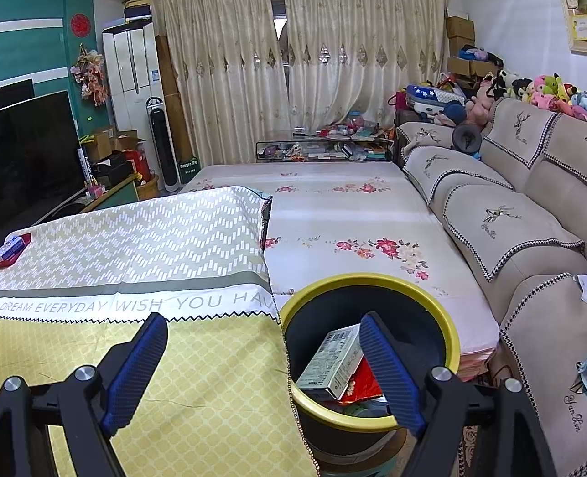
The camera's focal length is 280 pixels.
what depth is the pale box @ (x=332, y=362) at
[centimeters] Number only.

34.1

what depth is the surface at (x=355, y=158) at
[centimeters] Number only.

236.4

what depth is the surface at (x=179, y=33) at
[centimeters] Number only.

214.0

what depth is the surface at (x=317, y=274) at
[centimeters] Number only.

112.0

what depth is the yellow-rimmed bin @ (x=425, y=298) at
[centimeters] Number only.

34.3

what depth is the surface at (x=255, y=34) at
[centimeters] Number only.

218.4

